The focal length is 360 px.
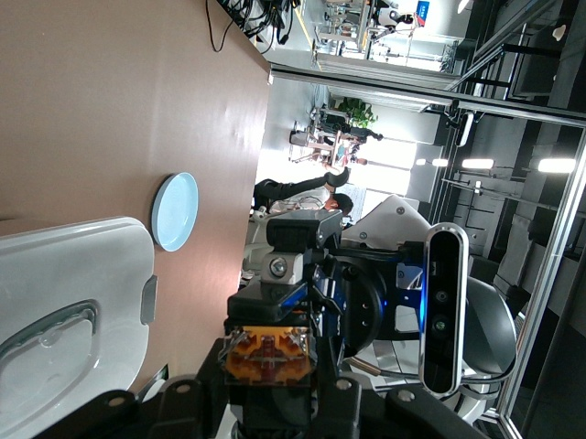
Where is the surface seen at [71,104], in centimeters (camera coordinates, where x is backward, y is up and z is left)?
(-48.1, 16.3, 30.7)

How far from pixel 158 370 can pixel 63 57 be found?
2.523 feet

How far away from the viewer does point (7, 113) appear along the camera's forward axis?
1.308 ft

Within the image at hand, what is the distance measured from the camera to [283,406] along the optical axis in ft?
0.432

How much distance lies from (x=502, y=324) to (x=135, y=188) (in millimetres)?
623

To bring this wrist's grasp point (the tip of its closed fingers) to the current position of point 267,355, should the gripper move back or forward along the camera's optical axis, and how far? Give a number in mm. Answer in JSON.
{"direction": "back", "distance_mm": 32}

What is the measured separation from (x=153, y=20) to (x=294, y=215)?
0.563m

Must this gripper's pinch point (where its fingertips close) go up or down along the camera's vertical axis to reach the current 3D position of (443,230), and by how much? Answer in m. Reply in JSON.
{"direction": "up", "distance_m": 0.057}

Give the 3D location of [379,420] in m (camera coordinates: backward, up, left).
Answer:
(-0.106, -0.059, -0.025)

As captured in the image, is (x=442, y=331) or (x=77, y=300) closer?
(x=442, y=331)

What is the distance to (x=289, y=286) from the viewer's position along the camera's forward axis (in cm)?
16.5

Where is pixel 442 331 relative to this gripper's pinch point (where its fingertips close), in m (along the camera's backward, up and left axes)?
(-0.098, -0.018, -0.119)

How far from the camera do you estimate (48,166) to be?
1.523 feet

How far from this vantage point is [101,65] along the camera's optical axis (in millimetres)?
518

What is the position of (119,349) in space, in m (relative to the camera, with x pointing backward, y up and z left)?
(-0.435, -0.157, 0.218)

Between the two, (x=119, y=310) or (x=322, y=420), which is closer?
(x=322, y=420)

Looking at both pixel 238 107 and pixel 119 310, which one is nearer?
pixel 119 310

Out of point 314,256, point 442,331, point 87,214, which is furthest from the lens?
point 87,214

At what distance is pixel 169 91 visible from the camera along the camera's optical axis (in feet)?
2.324

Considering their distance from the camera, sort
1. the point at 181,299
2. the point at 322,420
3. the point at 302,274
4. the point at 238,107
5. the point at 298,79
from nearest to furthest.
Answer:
the point at 322,420 < the point at 302,274 < the point at 181,299 < the point at 238,107 < the point at 298,79

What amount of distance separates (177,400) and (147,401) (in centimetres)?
1.5

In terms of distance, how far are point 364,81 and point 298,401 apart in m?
1.356

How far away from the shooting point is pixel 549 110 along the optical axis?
1.233 metres

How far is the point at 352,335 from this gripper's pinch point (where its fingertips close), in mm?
156

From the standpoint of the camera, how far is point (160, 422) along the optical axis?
9.2 centimetres

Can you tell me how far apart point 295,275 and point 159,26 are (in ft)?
2.121

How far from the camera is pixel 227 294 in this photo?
1412 mm
